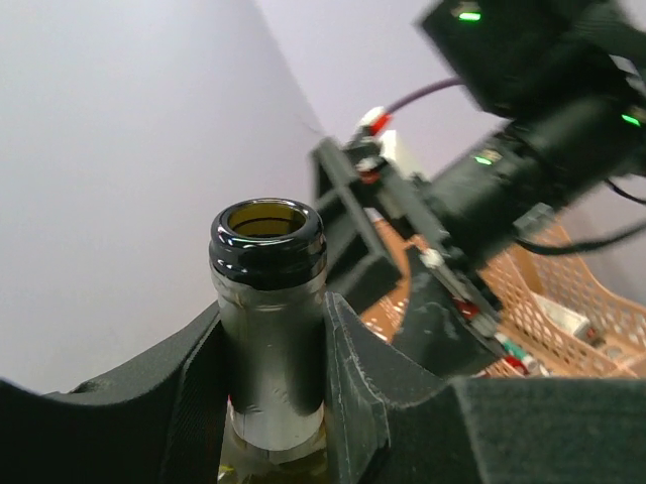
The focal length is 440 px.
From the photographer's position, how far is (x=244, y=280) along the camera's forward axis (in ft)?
0.33

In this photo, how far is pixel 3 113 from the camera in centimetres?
55.8

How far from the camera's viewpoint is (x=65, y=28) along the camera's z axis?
60.5 centimetres

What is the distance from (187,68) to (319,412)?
0.71 m

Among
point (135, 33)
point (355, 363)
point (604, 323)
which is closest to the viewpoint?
point (355, 363)

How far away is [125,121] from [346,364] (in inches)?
26.65

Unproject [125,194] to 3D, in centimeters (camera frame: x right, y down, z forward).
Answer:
(-30.1, -7.3, 64.7)

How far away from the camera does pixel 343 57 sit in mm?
754

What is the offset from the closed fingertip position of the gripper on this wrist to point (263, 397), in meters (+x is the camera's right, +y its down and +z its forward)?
(-0.001, 0.023, -0.027)

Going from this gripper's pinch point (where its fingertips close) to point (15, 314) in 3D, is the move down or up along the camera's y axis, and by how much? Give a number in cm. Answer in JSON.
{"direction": "down", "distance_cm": 7.6}

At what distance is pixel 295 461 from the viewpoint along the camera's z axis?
5.25 inches

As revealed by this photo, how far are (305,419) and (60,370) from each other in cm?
59.4

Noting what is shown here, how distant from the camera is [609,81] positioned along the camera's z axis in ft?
0.68

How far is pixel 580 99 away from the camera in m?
0.21

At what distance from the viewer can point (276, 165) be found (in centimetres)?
81.3

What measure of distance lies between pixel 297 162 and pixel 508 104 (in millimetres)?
648

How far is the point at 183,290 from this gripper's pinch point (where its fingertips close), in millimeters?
589

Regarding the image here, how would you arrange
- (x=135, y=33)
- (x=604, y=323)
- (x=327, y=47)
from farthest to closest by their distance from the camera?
(x=327, y=47)
(x=135, y=33)
(x=604, y=323)

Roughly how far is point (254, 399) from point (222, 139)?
683 mm

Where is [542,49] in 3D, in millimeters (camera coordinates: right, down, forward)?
(99, -87, 202)

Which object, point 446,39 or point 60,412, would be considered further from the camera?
point 446,39

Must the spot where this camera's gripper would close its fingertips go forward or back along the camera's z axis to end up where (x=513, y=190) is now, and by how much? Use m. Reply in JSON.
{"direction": "forward", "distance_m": 0.071}

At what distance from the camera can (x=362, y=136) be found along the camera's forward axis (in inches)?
12.36

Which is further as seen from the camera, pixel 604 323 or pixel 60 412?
pixel 604 323

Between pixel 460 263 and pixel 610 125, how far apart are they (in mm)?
92

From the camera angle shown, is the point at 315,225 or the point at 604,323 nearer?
the point at 315,225

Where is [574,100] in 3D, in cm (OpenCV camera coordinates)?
(11.9, -6.7, 21.3)
